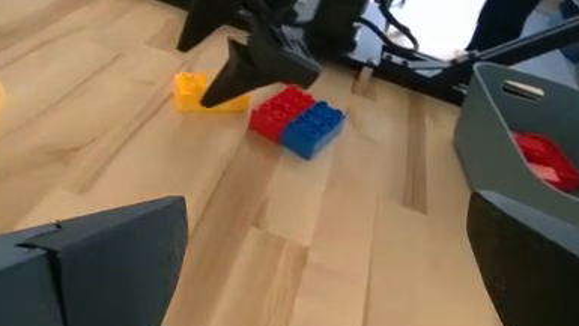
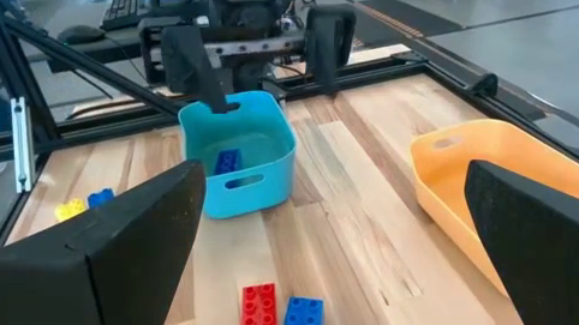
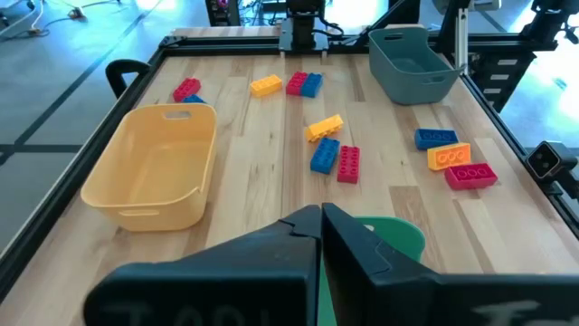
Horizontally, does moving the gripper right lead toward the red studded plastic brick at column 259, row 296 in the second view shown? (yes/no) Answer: no
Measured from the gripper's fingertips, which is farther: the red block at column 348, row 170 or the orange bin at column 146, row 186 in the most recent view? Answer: orange bin
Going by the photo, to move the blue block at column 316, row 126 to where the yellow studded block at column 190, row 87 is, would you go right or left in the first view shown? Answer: left
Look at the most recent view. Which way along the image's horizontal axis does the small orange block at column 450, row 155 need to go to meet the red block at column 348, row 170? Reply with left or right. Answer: left
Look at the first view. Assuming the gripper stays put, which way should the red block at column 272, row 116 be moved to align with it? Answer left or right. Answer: right
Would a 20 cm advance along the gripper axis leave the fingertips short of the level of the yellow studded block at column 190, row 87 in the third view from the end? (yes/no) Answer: yes
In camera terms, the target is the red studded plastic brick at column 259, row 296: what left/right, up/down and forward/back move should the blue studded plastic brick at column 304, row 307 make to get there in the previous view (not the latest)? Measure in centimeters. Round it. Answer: left by 4, up by 0, forward by 2
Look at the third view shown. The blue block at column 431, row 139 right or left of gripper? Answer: right
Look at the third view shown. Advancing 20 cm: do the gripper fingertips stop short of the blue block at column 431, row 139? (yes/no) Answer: yes
